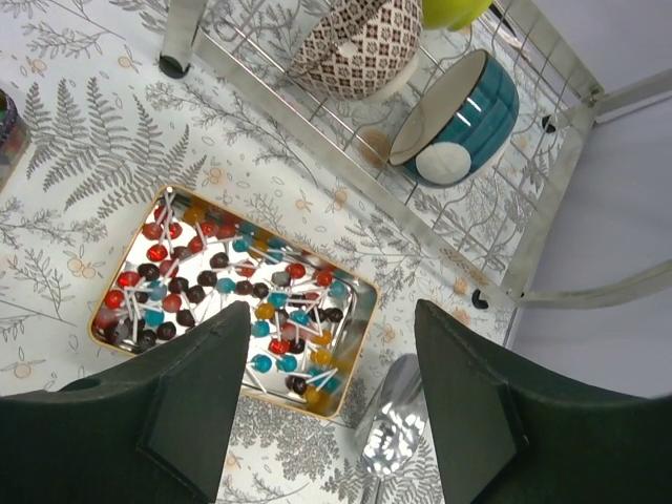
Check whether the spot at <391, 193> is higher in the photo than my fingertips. yes
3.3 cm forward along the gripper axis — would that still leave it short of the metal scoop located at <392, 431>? yes
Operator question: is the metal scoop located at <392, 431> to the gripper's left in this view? no
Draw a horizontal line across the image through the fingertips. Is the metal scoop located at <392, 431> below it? yes
